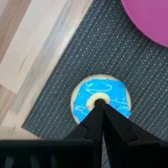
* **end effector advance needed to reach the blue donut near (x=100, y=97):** 9 centimeters.
